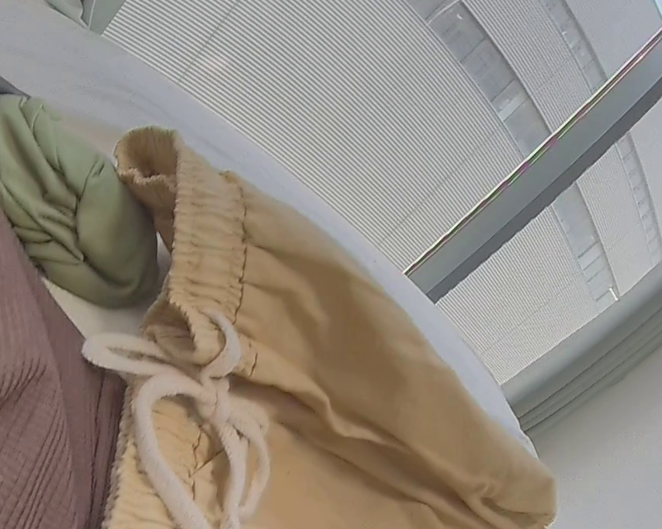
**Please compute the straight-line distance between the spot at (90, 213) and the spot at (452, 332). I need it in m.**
approximately 1.22 m

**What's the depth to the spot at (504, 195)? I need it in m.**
approximately 1.49 m

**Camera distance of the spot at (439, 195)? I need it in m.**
approximately 1.39 m

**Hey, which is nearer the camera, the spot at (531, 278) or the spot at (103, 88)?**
the spot at (103, 88)

